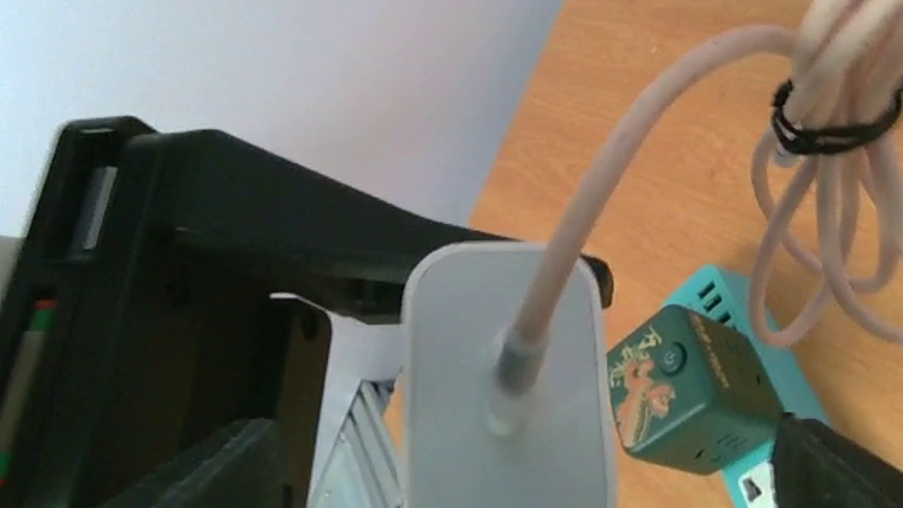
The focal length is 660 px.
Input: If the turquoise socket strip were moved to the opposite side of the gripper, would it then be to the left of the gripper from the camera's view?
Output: yes
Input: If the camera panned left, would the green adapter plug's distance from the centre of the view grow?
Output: yes
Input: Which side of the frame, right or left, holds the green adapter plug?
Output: right
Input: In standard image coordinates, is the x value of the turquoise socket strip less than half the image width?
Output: no
